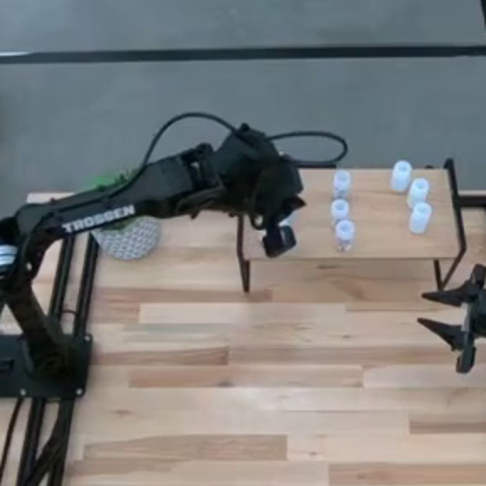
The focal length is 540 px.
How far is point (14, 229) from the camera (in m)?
0.720
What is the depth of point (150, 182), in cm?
70.2
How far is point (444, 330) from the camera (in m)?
0.881
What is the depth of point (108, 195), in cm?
69.2
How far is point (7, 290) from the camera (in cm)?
69.5
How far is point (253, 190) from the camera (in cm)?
79.1
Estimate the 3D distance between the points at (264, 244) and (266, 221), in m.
0.038
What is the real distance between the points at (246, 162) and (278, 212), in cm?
13.5
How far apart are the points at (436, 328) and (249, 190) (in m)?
0.382
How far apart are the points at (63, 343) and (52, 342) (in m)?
0.017
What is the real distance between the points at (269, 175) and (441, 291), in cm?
35.9
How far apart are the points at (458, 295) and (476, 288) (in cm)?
3.2
